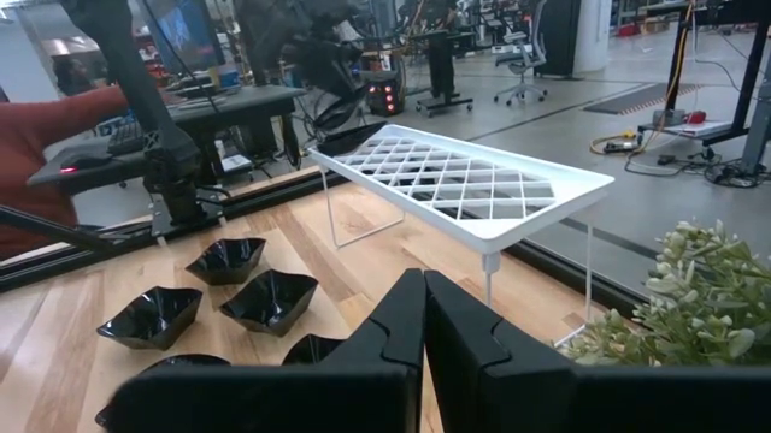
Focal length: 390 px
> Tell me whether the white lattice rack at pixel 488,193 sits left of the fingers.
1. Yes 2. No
2. No
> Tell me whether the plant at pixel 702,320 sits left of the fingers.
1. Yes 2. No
2. No
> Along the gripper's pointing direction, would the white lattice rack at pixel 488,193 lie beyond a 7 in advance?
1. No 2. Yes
2. Yes
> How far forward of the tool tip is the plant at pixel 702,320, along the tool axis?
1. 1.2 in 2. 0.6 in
2. 0.6 in
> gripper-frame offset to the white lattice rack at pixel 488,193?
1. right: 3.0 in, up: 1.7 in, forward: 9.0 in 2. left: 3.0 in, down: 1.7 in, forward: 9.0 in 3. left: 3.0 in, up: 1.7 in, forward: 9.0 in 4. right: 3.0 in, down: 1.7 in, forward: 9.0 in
4. right: 3.0 in, down: 1.7 in, forward: 9.0 in
